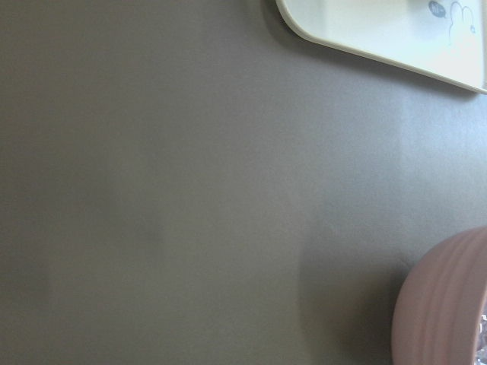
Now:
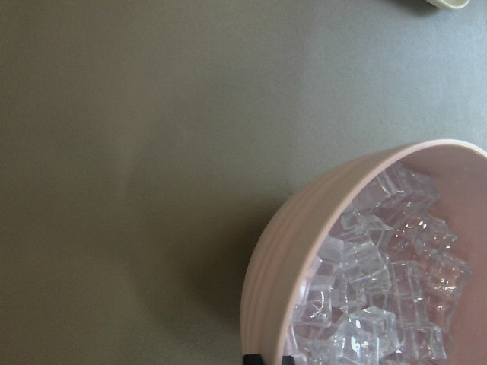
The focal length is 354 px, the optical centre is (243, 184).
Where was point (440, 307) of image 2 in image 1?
out of view
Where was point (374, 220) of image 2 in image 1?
out of view
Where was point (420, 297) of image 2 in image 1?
out of view
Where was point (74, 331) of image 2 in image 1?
out of view
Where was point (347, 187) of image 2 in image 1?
out of view
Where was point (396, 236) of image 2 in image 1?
out of view
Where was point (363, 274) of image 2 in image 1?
out of view
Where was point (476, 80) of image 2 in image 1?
out of view
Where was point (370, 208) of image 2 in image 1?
out of view
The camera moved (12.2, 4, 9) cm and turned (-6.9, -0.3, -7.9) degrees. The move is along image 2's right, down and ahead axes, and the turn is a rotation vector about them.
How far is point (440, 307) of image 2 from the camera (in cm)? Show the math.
In image 1: out of view, so can't triangulate
Estimated depth ≈ 24.7 cm
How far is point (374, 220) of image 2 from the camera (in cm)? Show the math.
In image 1: out of view, so can't triangulate
Estimated depth ≈ 23.1 cm
